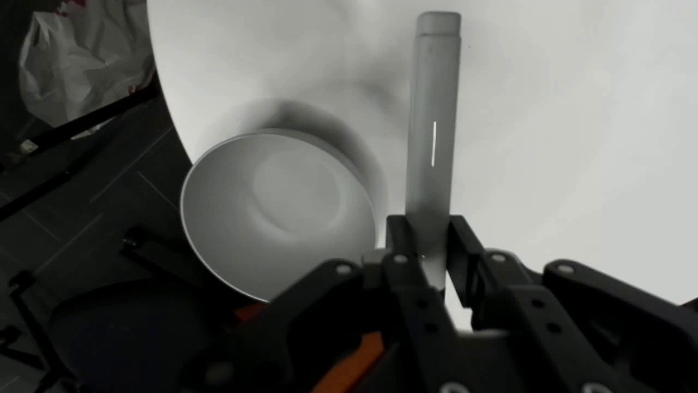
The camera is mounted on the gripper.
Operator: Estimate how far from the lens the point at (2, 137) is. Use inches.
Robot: 52.2 in
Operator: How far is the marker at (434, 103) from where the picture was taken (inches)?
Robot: 6.0 in
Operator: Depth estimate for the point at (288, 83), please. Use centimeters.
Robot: 34.7 cm
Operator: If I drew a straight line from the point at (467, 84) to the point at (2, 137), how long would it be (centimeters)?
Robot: 160.3 cm
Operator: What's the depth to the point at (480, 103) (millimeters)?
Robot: 336 mm
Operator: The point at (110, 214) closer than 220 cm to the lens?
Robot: yep
